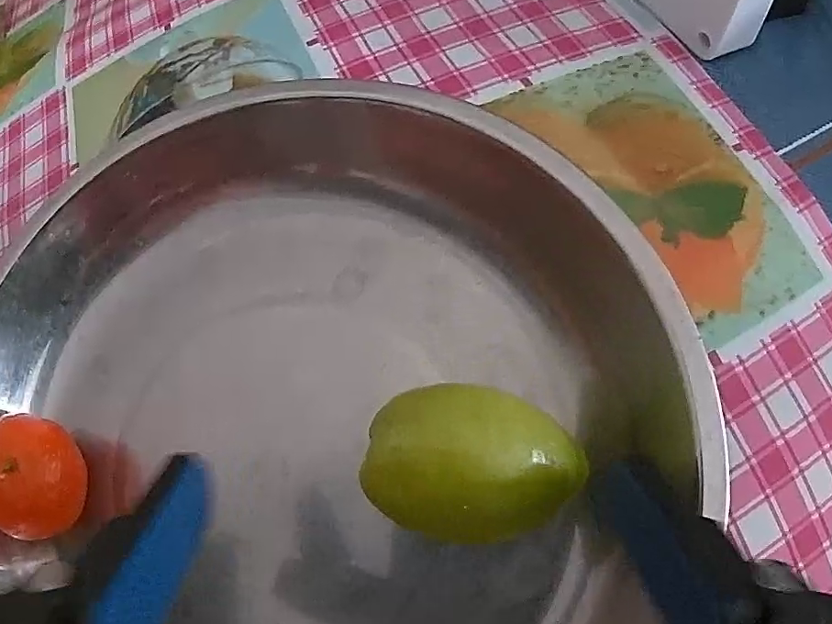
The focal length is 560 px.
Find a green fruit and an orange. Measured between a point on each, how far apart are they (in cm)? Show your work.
Green fruit: at (462, 462), depth ≈ 11.6 cm
Orange: at (29, 474), depth ≈ 13.3 cm
Gap across the image ≈ 12.3 cm
Depth gap = 13.3 - 11.6 = 1.7 cm
Straight-line distance = √(gap across the image² + depth gap²) = √(12.3² + 1.7²) = 12.4 cm
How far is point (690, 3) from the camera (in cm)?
18.2
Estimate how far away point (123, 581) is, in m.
0.07
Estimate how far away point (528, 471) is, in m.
0.12
